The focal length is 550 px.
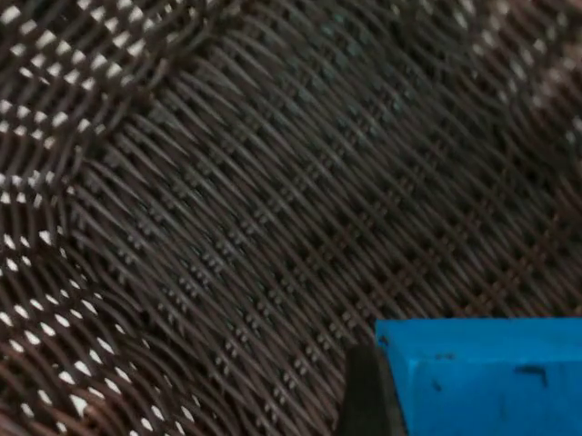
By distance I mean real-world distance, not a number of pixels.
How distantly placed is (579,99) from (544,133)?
1.7cm

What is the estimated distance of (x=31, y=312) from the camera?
0.154m

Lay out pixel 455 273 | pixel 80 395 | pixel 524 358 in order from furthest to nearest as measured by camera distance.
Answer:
1. pixel 455 273
2. pixel 80 395
3. pixel 524 358

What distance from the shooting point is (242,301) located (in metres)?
0.178

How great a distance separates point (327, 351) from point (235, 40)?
10.6 centimetres

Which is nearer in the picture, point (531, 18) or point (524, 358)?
point (524, 358)

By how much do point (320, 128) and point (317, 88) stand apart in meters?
0.013

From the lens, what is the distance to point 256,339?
17.7 cm

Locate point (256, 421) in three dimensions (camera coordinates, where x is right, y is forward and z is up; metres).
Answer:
(-0.010, 0.175, -0.059)

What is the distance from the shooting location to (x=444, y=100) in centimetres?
17.8

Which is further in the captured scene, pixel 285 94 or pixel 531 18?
pixel 285 94

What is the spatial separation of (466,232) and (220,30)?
4.06 inches

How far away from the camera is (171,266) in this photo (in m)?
0.180

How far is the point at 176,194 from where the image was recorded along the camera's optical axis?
0.182 meters

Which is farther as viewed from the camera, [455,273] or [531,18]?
[455,273]

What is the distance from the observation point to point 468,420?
85 millimetres

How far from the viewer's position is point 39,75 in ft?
0.519

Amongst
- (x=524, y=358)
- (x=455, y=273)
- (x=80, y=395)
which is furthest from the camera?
(x=455, y=273)

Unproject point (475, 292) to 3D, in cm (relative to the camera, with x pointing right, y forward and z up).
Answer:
(5.8, 17.4, -1.8)

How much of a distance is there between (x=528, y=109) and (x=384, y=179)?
1.84 inches

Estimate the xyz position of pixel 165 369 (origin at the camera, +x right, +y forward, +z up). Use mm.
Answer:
(-38, 169, -41)

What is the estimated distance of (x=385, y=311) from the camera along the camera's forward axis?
17.5cm

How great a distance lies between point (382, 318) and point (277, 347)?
0.034 metres
